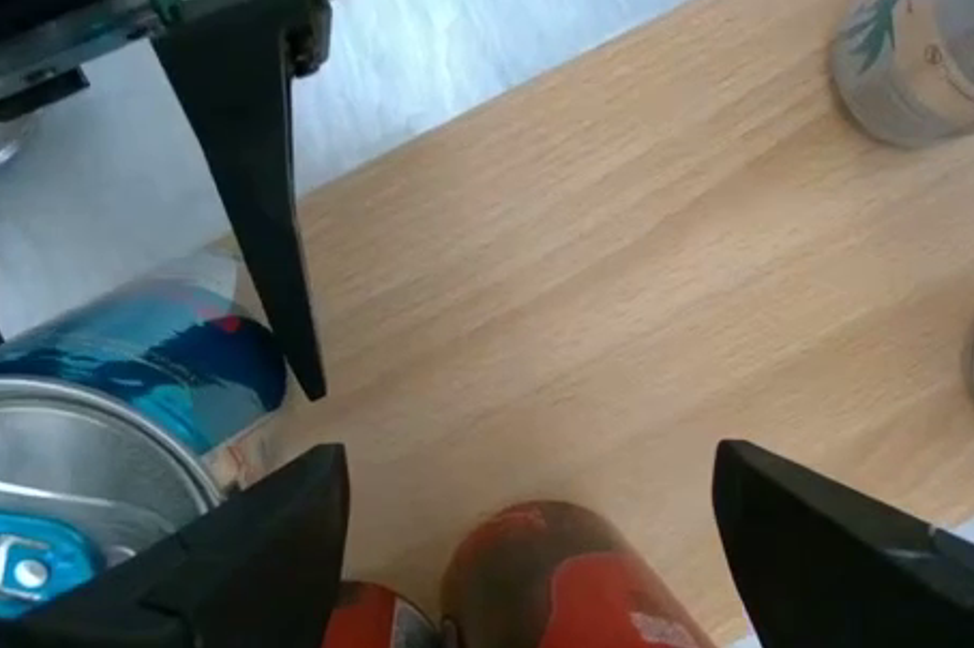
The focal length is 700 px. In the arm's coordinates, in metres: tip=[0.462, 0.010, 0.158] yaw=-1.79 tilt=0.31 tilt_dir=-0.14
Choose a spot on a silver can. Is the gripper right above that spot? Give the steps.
Silver can: at (3, 483)
Where the gripper would land: (504, 410)
Error right in the picture: about -0.080 m
Error up in the picture: about 0.002 m
Picture right, in the arm's axes = (cos(yaw), sin(yaw)) = (cos(-1.79), sin(-1.79)) = (-0.217, -0.976)
Picture up, in the arm's axes = (-sin(yaw), cos(yaw)) = (0.976, -0.217)
Move = error right * picture right + error up * picture up = -0.080 * (-0.217, -0.976) + 0.002 * (0.976, -0.217) = (0.019, 0.078) m
New position = tip + move = (0.462, 0.010) + (0.019, 0.078) = (0.481, 0.088) m
Distance to move = sqrt(0.019^2 + 0.078^2) = 0.080 m
Lined up (within 0.02 m)? 0.080 >= 0.02, so no
